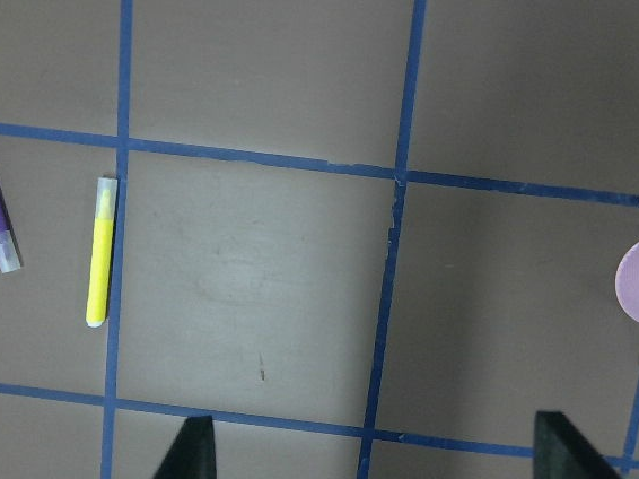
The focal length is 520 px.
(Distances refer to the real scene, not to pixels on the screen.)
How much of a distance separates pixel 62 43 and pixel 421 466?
49.2cm

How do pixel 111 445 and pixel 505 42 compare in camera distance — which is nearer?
pixel 505 42

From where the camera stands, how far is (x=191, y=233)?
0.465 meters

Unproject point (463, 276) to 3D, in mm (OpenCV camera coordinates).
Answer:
(127, 32, 460)

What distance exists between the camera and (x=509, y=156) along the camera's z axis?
0.442m

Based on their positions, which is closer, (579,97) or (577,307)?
(579,97)

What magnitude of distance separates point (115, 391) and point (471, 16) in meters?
0.456

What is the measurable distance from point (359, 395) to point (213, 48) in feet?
1.088

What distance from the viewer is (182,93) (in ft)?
1.464

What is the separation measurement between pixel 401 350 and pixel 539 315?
126 millimetres

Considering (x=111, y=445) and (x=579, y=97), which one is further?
(x=111, y=445)

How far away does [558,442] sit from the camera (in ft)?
0.419

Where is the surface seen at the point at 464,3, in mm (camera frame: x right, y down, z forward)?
(119, -193, 425)

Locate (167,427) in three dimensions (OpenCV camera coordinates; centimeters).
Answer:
(-14.2, 17.7, 49.5)

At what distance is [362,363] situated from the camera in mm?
477

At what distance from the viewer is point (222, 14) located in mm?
435

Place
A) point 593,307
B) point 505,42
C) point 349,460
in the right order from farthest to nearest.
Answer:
point 349,460, point 593,307, point 505,42

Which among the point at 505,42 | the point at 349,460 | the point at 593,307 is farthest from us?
the point at 349,460

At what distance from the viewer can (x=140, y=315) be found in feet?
1.572

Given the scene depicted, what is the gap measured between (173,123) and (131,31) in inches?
3.25

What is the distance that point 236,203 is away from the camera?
0.459 meters

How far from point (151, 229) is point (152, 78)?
13.0cm

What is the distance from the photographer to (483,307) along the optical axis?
464 mm
